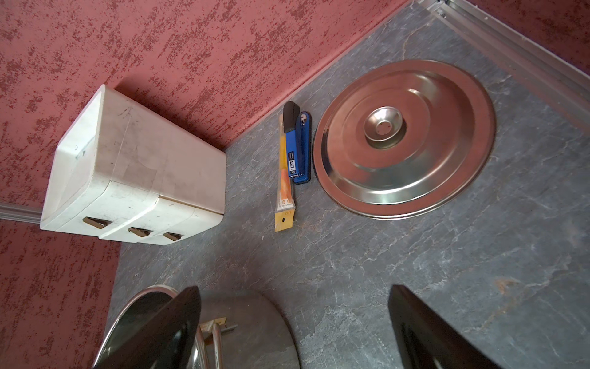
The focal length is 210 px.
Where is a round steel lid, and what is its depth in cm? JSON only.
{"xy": [404, 140], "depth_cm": 30.8}
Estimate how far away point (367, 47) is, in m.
0.422
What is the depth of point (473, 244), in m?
0.241
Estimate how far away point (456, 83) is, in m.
0.300
